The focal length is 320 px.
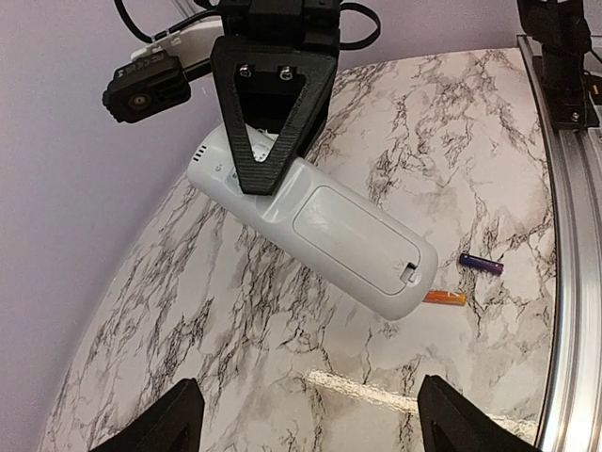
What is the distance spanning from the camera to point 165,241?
1.809 feet

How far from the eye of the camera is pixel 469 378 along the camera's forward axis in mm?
213

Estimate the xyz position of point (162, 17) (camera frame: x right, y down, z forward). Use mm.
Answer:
(-367, -546, 622)

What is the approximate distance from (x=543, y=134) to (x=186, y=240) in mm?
556

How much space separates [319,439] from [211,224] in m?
0.37

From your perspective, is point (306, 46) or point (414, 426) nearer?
point (306, 46)

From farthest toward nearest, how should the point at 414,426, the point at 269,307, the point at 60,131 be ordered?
the point at 60,131 → the point at 269,307 → the point at 414,426

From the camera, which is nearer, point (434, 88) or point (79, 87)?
point (434, 88)

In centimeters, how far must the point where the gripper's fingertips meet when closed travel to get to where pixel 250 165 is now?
10.4

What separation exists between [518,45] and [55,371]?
1.13 m

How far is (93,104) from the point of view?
53.1 cm

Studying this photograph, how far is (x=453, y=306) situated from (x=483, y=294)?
29 mm

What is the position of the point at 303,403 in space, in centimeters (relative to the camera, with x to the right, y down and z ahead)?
(-0.3, 15.7, 26.4)

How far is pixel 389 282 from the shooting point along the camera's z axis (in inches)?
5.68

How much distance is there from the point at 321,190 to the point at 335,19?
92 mm

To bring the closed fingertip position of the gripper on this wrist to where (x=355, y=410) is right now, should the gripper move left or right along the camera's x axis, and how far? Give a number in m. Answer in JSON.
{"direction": "right", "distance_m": 0.040}

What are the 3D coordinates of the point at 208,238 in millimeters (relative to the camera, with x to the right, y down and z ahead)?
(-156, 9, 487)

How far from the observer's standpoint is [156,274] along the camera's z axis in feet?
1.64

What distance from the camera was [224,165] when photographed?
0.503 ft

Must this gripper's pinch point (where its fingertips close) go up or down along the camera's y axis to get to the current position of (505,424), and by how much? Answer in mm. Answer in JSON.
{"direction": "down", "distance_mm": 91}

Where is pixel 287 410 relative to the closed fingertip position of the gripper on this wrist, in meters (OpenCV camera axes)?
(-0.019, 0.113, 0.173)

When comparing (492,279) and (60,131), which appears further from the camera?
(60,131)

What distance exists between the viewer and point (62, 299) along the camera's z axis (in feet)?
1.65

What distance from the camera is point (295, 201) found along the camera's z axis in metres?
0.15

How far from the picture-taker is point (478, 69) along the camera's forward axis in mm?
440

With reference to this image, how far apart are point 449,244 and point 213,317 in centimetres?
28.8

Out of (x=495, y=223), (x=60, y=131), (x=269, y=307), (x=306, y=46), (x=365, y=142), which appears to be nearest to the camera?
(x=306, y=46)
